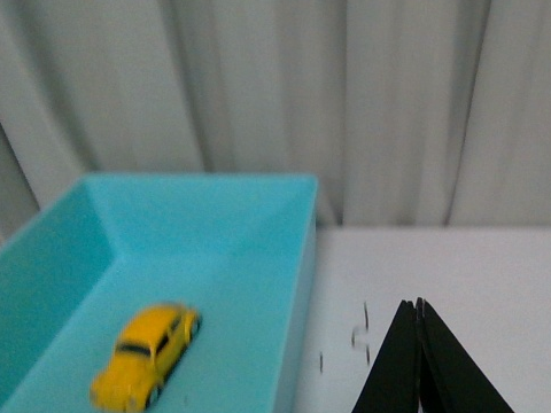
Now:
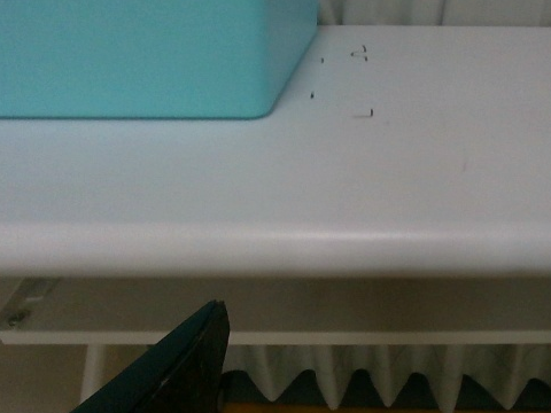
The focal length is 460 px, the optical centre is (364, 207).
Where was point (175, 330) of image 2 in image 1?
on the gripper
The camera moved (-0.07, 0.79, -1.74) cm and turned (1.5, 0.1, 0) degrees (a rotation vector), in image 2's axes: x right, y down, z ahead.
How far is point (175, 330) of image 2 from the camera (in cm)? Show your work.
Match in image 1: it moves with the camera, so can't triangulate
Depth ≈ 8.7 cm
